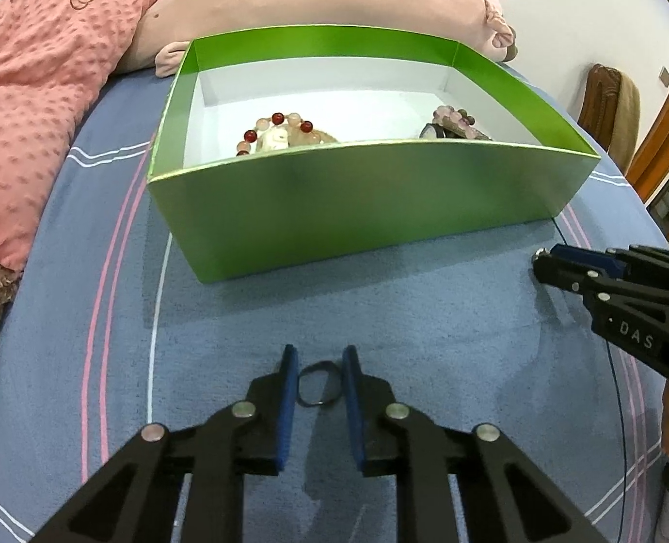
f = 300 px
Question: Which sits further from the lens, point [203, 179] or point [240, 338]? Format: JSON
Answer: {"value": "point [240, 338]"}

Question: Tell me the distance from the viewpoint to point [224, 354]. Measure in inches. Roughly is fine. Format: JSON
Answer: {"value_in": 5}

Question: What is the range offset of point [287, 62] behind point [134, 299] (inches)? Roughly is fine. Format: JSON
Answer: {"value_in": 3}

